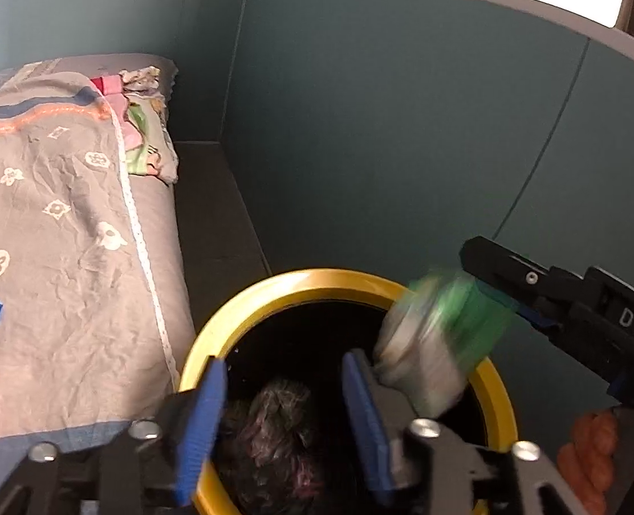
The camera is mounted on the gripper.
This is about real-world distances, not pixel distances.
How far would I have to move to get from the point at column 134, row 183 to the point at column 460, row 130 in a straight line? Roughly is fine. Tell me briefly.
I'd say 0.46m.
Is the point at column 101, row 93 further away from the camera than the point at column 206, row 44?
no
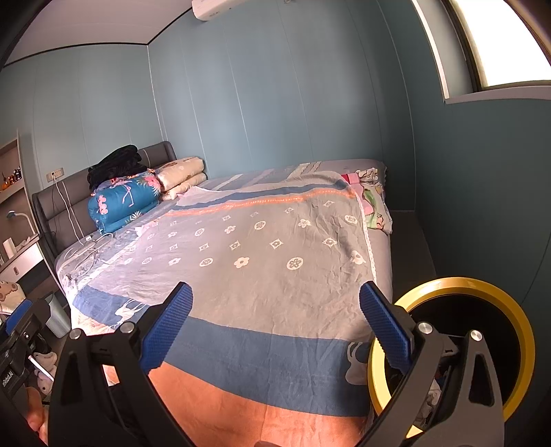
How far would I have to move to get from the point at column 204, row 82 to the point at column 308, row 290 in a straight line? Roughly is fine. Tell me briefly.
I'd say 2.26m.
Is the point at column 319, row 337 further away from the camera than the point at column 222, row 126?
no
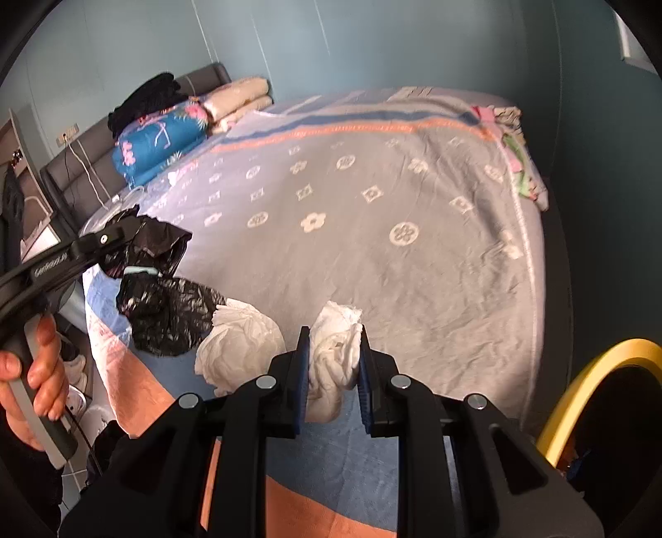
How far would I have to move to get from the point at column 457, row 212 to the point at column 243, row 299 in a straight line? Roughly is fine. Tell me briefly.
I'd say 0.35m.
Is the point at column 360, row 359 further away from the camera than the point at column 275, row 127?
no
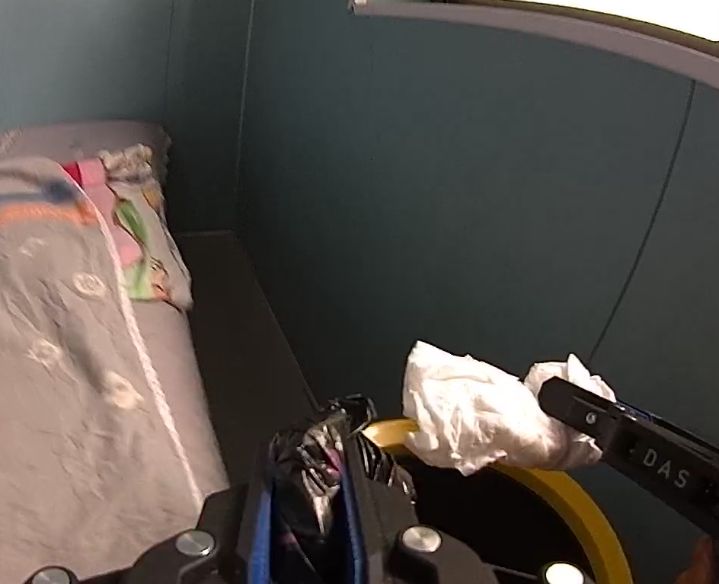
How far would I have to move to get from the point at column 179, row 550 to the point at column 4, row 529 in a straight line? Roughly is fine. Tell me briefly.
I'd say 0.32m.
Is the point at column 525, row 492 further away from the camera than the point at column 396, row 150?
no
